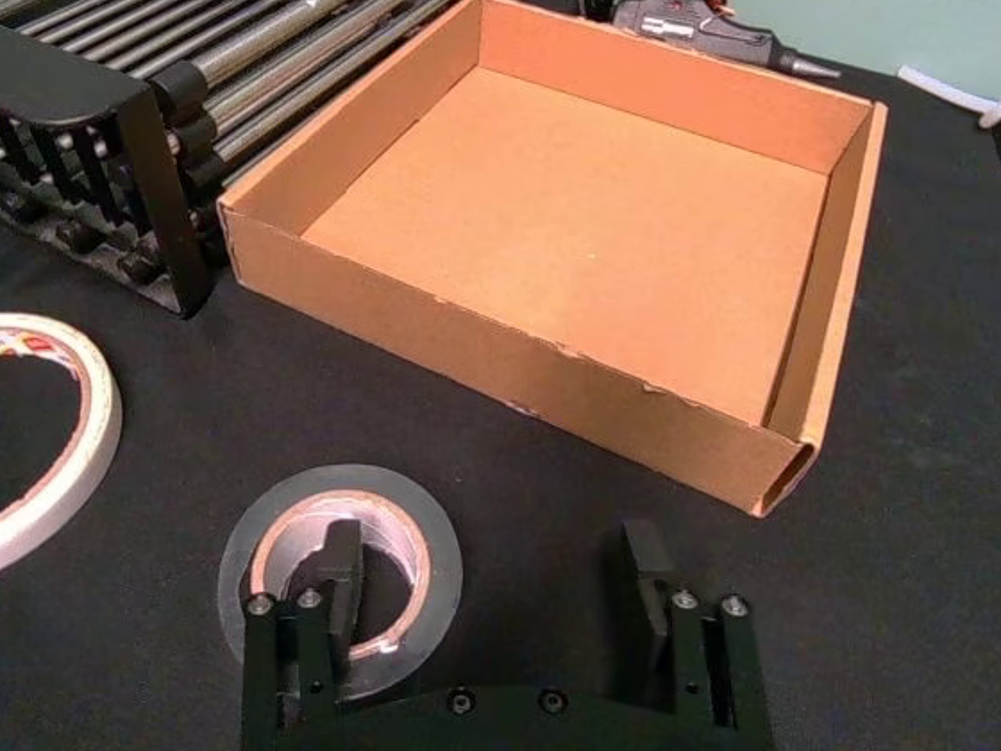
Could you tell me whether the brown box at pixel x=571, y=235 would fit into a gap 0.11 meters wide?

no

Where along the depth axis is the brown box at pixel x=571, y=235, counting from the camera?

around 29.3 centimeters

